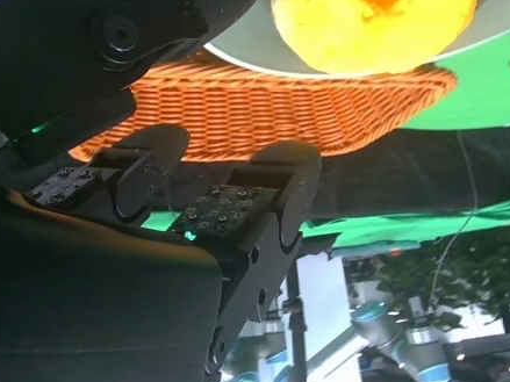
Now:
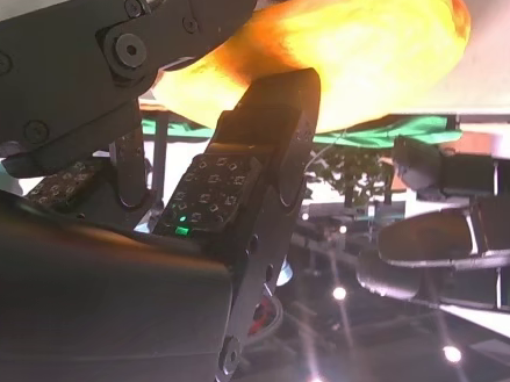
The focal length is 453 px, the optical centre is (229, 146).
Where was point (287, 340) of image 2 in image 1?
out of view
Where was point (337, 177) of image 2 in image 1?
[485, 297]
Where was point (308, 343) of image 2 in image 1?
out of view
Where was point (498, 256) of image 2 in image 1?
out of view
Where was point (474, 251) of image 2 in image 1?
out of view
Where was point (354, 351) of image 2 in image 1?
out of view
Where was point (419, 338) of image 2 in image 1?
out of view
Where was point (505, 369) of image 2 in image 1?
out of view
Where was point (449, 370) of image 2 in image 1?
out of view
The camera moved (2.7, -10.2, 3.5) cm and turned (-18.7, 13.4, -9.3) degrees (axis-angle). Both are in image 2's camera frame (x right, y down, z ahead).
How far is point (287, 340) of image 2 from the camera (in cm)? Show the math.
Same point in image 1: out of view, so can't triangulate
Depth by eye: about 443.9 cm
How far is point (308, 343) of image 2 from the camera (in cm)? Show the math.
Same point in image 1: out of view, so can't triangulate
Depth by eye: about 433.6 cm
